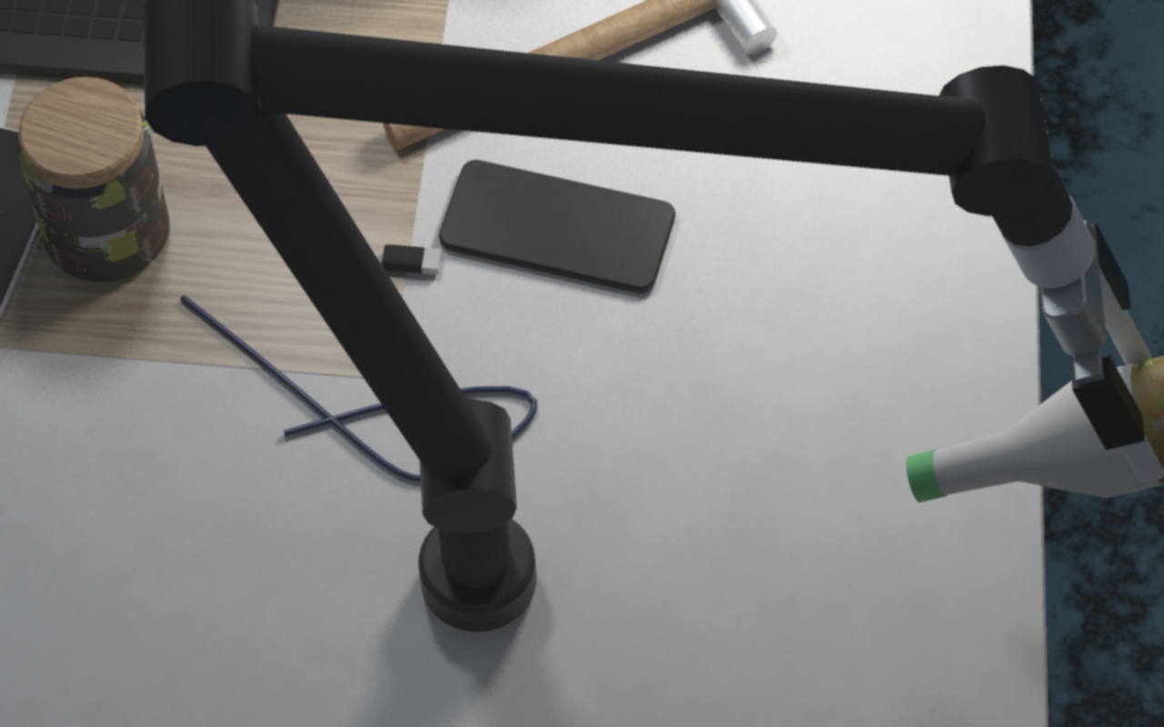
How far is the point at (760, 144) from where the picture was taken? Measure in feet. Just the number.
5.9
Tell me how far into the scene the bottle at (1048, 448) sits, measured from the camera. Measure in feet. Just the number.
6.8
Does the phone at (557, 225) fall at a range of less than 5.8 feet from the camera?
Nope.
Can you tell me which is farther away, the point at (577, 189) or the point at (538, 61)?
point at (577, 189)
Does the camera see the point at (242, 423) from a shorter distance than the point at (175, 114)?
Nope.
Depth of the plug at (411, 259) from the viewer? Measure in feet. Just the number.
7.6
